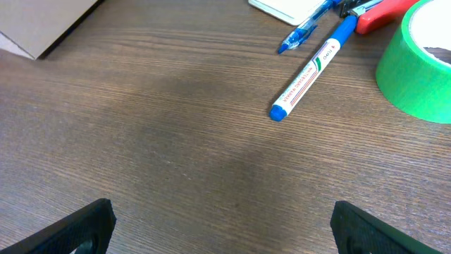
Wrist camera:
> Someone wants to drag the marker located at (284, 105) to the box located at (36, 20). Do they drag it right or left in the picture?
Left.
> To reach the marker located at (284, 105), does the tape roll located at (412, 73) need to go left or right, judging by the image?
Left.
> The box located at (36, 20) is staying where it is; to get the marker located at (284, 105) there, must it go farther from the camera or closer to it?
Farther.
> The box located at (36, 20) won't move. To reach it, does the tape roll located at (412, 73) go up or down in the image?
Up.
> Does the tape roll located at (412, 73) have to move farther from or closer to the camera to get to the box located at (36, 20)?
Farther.
